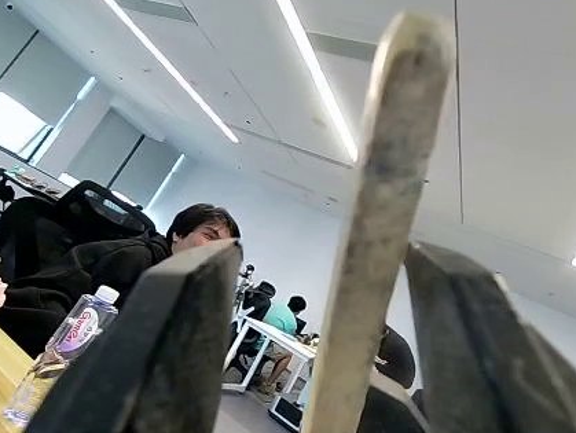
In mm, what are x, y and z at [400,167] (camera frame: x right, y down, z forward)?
(21, -9, 74)

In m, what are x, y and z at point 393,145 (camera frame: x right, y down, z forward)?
(0.019, -0.013, 0.074)

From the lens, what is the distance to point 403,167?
0.243ft

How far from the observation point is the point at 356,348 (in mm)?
90

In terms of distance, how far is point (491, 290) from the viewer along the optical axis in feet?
0.220

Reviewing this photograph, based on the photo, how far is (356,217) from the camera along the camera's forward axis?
77 mm

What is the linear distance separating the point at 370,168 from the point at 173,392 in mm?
50

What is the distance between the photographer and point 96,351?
0.065 meters

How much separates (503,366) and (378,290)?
0.029 metres

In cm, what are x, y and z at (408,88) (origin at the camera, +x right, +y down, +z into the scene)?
(2.2, -2.3, 7.2)

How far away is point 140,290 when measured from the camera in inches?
2.90

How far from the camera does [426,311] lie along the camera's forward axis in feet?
0.257

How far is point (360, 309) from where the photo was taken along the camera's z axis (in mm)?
88

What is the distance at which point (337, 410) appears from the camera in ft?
0.310
